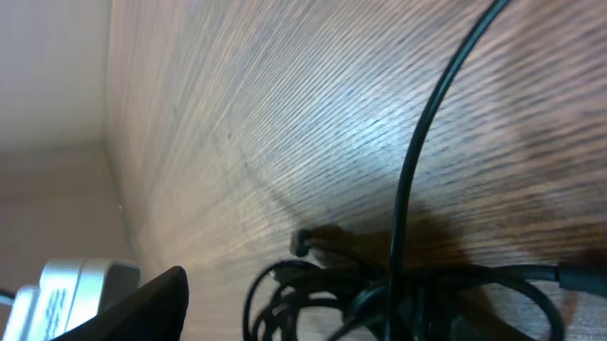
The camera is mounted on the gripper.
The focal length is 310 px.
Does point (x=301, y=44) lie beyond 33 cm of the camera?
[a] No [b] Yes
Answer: [a] No
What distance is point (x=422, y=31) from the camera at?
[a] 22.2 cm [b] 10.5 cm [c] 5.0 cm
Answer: [b] 10.5 cm
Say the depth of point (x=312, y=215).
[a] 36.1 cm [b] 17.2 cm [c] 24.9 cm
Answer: [b] 17.2 cm
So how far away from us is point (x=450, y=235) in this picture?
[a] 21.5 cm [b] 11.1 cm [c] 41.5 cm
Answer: [b] 11.1 cm
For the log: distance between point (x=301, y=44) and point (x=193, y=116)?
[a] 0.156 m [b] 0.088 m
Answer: [a] 0.156 m
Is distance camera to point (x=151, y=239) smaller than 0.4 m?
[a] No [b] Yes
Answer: [a] No
